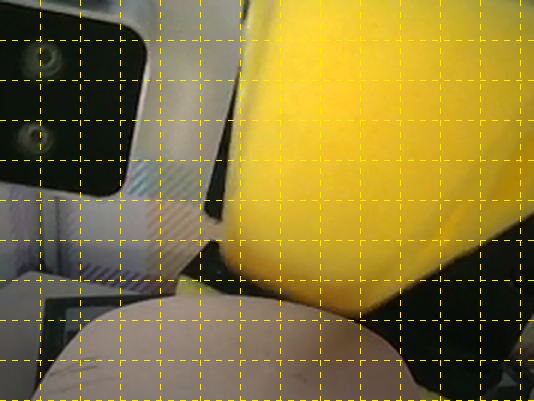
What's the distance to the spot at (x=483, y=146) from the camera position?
~75 mm
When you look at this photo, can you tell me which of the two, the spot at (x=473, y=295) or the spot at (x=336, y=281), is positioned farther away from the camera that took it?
The spot at (x=473, y=295)
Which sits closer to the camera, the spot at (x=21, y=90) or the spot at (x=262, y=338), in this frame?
The spot at (x=262, y=338)
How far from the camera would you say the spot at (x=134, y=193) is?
~862 mm
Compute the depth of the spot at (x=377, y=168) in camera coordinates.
~76 mm
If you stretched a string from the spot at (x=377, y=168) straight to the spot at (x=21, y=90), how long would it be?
~104 mm
